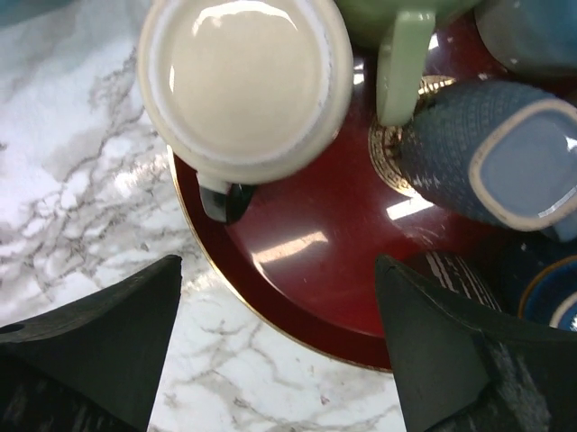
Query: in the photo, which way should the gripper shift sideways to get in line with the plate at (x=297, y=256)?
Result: right
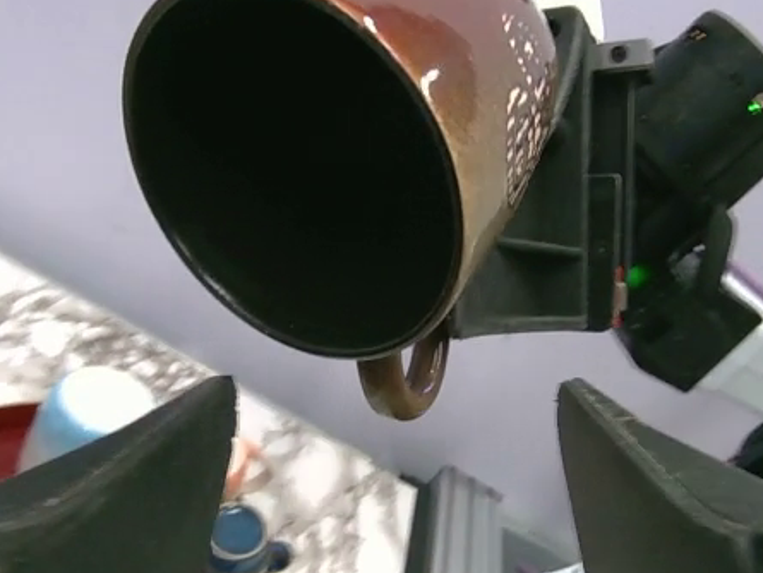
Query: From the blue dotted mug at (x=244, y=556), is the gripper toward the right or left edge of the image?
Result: right
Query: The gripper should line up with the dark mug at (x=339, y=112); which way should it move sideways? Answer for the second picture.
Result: left
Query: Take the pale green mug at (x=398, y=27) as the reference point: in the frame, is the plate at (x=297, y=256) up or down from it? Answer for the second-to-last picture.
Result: down
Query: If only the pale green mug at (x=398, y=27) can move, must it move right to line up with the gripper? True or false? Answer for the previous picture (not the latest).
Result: false
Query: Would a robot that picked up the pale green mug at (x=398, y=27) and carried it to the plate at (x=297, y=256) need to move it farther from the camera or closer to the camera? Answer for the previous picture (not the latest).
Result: farther
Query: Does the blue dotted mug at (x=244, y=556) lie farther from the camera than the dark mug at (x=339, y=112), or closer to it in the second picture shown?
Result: farther
